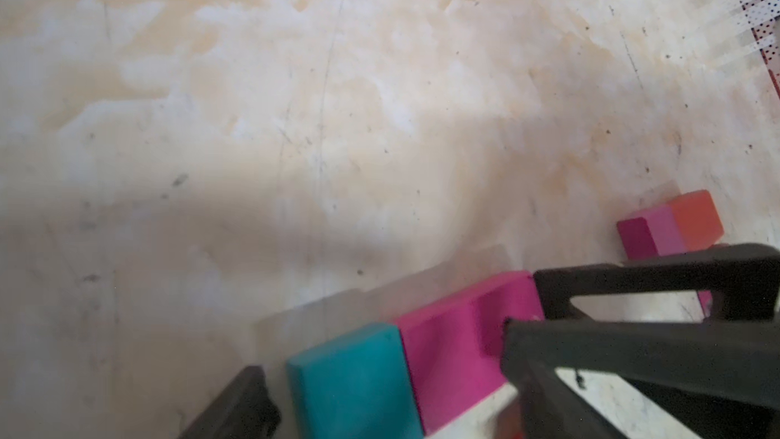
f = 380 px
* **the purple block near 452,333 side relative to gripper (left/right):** right
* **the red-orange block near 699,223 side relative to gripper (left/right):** right
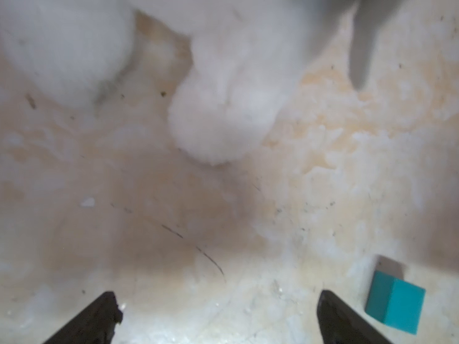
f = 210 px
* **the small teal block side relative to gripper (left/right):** right
